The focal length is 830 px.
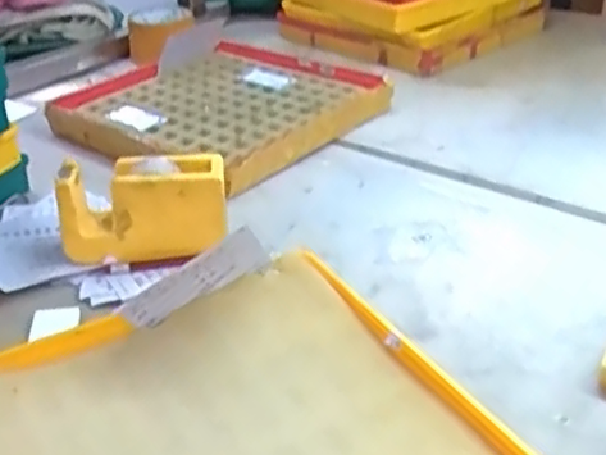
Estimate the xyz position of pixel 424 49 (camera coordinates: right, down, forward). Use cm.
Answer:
(14.9, -21.8, 102.1)

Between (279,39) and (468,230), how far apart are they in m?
0.586

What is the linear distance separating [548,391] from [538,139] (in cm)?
38.1

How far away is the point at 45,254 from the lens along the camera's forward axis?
0.661 metres

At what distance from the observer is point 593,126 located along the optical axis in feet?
2.806

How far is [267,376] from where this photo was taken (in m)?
0.477

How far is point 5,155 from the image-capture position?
730mm

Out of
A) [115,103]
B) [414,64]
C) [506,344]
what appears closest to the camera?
[506,344]

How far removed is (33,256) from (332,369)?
11.83 inches

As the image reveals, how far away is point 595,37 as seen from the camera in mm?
1171

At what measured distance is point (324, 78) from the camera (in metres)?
0.946

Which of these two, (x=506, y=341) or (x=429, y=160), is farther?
(x=429, y=160)

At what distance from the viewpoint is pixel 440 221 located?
0.710m

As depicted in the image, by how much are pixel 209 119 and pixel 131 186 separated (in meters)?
0.275

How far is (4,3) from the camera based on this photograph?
112.0 centimetres

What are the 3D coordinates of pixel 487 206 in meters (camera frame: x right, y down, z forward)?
(0.161, -0.018, 0.735)

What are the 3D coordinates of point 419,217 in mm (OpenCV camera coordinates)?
(100, -9, 717)

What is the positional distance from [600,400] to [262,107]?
19.60 inches

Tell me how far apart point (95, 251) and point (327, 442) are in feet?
0.972

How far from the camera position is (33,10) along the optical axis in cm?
108.8

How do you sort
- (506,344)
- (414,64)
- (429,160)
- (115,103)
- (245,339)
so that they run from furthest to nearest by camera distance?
(414,64)
(115,103)
(429,160)
(506,344)
(245,339)

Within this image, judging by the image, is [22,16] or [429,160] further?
[22,16]

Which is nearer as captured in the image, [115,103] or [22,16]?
[115,103]
